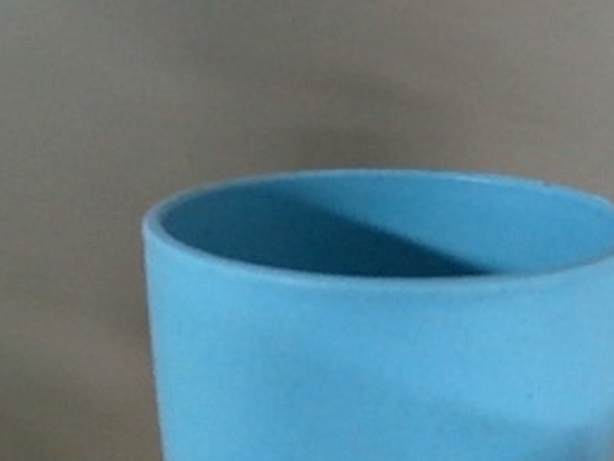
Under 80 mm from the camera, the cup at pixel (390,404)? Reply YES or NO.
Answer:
NO
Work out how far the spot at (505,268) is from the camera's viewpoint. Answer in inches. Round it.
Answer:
7
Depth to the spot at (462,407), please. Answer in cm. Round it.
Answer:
12
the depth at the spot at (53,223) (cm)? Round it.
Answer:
31
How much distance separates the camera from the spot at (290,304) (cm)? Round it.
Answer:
11
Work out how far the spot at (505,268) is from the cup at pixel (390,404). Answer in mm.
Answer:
68
